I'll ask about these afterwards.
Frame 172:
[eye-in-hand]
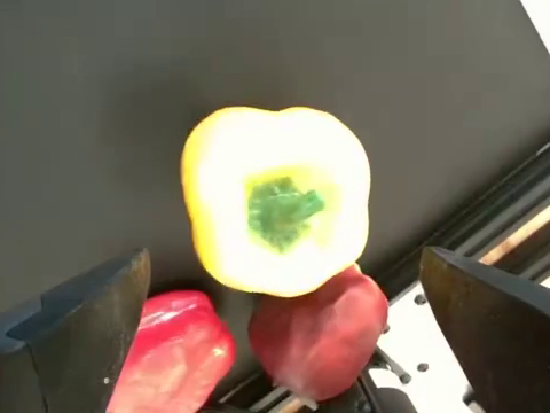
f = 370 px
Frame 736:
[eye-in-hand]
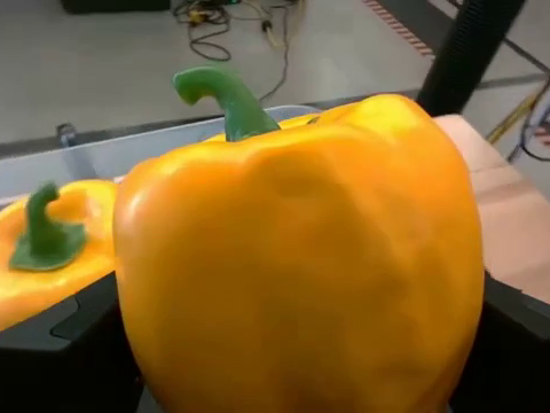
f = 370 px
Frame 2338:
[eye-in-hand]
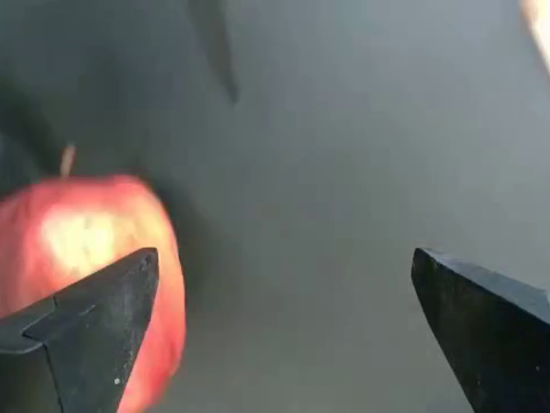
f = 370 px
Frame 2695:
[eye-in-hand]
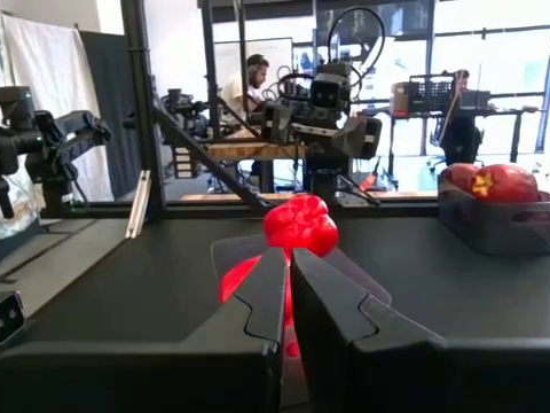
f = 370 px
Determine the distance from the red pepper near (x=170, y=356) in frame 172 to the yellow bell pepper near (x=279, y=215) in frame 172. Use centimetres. 10.3
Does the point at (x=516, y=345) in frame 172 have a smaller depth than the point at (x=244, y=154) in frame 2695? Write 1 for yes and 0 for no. 1
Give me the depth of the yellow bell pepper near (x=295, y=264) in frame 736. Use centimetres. 6.1
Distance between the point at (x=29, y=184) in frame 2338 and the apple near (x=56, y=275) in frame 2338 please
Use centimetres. 7.7
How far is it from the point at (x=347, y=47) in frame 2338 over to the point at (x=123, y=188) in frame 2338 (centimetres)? 11.4
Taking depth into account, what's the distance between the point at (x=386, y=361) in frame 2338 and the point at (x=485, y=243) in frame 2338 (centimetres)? 6.7
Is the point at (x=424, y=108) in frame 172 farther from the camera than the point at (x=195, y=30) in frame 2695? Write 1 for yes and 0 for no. 0
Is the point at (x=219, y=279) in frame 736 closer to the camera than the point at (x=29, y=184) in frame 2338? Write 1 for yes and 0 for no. 1
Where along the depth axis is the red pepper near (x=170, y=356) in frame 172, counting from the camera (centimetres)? 18.4
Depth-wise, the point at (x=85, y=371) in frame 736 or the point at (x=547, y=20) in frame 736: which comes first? point at (x=85, y=371) in frame 736
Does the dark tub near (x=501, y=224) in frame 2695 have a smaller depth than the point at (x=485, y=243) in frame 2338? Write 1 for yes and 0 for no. 0
